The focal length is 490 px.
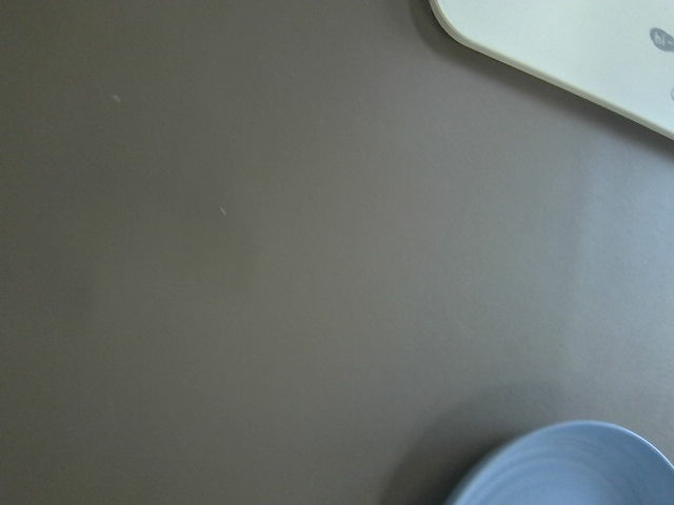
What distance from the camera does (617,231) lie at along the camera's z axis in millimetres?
351

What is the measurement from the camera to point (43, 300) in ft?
0.771

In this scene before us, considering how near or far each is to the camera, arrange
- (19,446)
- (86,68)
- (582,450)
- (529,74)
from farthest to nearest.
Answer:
(529,74) > (582,450) > (86,68) > (19,446)

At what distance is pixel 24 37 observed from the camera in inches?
9.44

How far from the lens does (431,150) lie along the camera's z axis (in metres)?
0.307

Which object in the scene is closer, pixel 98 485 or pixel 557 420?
pixel 98 485

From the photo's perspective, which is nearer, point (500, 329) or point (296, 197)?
point (296, 197)

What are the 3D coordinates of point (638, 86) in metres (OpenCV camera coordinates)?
(0.219, -0.123, 0.355)

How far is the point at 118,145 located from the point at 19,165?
4.6cm

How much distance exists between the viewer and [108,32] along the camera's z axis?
0.252m

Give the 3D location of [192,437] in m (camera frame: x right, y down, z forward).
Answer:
(-0.074, 0.093, 0.251)

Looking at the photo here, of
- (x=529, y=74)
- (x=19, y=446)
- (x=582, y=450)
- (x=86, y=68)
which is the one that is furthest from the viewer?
(x=529, y=74)

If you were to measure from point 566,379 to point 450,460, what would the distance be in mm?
99

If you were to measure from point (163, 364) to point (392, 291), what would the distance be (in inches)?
5.22

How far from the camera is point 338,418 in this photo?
10.85 inches

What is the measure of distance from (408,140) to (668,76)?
22.3 centimetres

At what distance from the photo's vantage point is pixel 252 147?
272 millimetres

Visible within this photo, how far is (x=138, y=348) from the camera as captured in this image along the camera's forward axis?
24.6cm

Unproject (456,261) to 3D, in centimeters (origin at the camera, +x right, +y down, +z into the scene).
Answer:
(7.5, 0.4, 30.7)

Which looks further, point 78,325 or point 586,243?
point 586,243

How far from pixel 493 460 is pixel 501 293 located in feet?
0.332

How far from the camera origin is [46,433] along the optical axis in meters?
0.232
